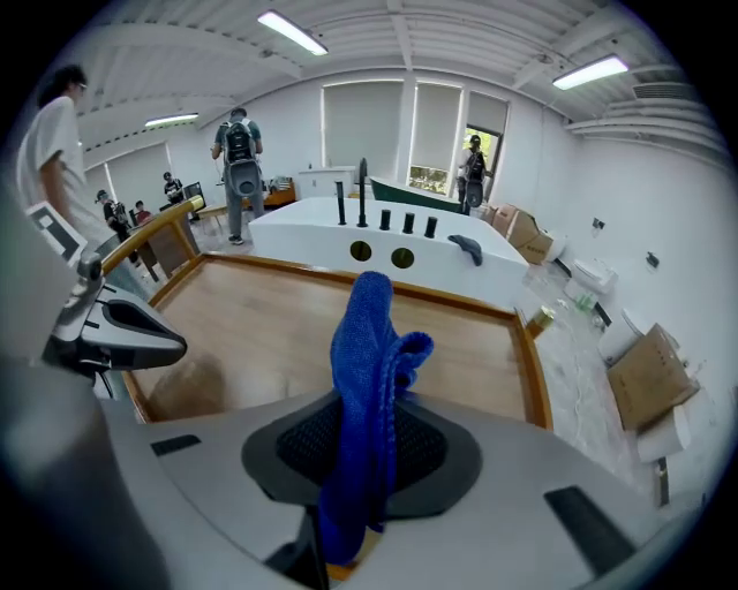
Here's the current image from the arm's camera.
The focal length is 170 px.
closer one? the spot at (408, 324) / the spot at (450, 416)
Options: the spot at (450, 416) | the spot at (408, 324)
the spot at (450, 416)
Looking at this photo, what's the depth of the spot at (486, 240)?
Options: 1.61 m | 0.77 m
0.77 m
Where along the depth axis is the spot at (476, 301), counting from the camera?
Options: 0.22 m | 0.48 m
0.22 m
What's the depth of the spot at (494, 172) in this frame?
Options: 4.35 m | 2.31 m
2.31 m
